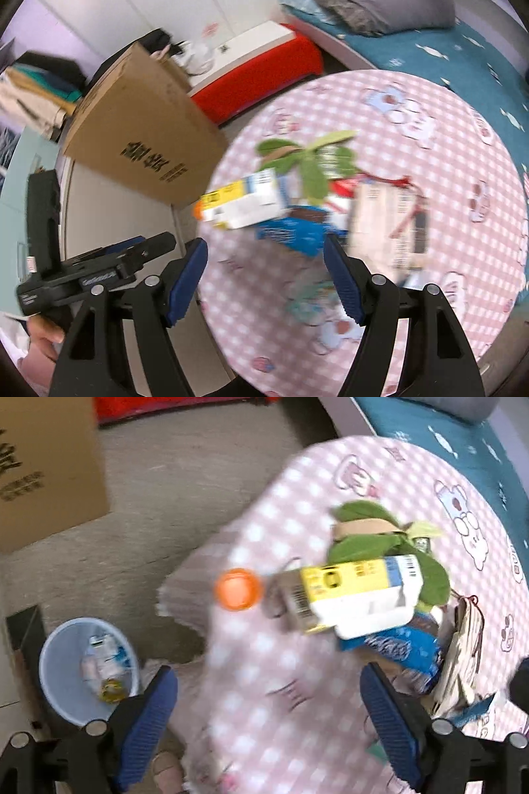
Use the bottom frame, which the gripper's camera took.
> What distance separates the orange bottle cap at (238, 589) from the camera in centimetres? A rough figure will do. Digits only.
20
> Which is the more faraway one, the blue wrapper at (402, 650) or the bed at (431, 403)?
bed
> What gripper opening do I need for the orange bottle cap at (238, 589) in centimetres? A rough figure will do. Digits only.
3
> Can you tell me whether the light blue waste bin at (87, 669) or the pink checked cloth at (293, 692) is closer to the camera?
pink checked cloth
